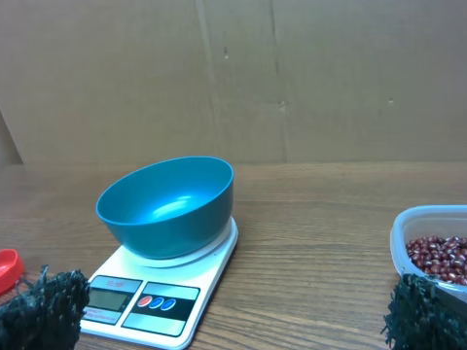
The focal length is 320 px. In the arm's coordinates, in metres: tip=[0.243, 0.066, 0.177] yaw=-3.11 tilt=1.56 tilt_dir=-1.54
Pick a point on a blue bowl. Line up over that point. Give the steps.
Blue bowl: pixel (163, 208)
Where the gripper would land: below the picture
Offset right in the picture ≈ -0.138 m
Offset up in the picture ≈ 0.321 m
Picture right, in the arm's axes = (cos(yaw), sin(yaw)) = (cos(-3.11), sin(-3.11)) = (-1.000, -0.032)
Picture up, in the arm's axes = (-sin(yaw), cos(yaw)) = (0.032, -1.000)
Move = offset right × picture right + offset up × picture up = -0.138 × (-1.000, -0.032) + 0.321 × (0.032, -1.000) = (0.148, -0.317) m
Target = tip + move = (0.243, 0.066) + (0.148, -0.317) = (0.391, -0.251) m
Distance to move = √(0.148² + (-0.317)²) = 0.350 m
Lined up already (within 0.02 m)? 0.350 ≥ 0.02, so no
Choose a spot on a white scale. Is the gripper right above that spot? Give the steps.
White scale: pixel (151, 293)
Where the gripper would land: below the picture
Offset right in the picture ≈ -0.125 m
Offset up in the picture ≈ 0.181 m
Picture right, in the arm's axes = (cos(yaw), sin(yaw)) = (cos(-3.11), sin(-3.11)) = (-1.000, -0.032)
Picture up, in the arm's axes = (-sin(yaw), cos(yaw)) = (0.032, -1.000)
Move = offset right × picture right + offset up × picture up = -0.125 × (-1.000, -0.032) + 0.181 × (0.032, -1.000) = (0.131, -0.177) m
Target = tip + move = (0.243, 0.066) + (0.131, -0.177) = (0.374, -0.111) m
Distance to move = √(0.131² + (-0.177)²) = 0.220 m
Lined up (within 0.02 m)? 0.220 ≥ 0.02, so no
